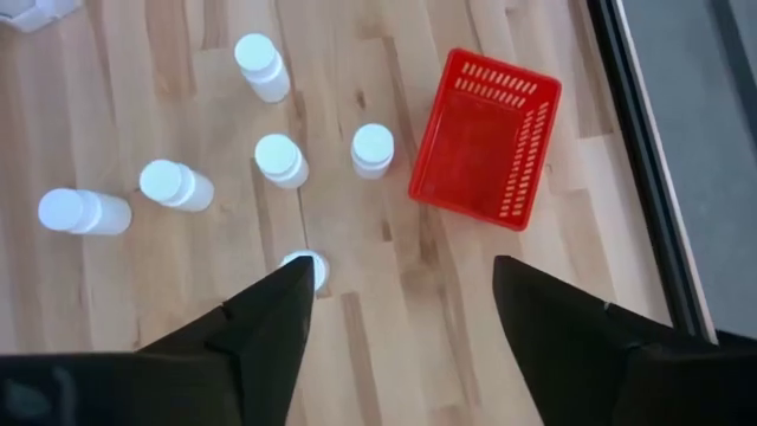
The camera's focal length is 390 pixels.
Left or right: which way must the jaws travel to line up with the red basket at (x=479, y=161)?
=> right
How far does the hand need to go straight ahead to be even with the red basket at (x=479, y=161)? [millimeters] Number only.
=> 309
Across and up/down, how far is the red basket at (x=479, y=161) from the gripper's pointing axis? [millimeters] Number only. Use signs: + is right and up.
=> 99, -40
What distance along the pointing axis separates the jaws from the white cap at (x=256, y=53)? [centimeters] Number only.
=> 27.5
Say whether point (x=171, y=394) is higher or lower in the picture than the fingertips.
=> lower
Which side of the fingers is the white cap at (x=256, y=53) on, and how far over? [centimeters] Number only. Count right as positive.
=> -11.9
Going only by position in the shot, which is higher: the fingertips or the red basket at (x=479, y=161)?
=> the red basket at (x=479, y=161)
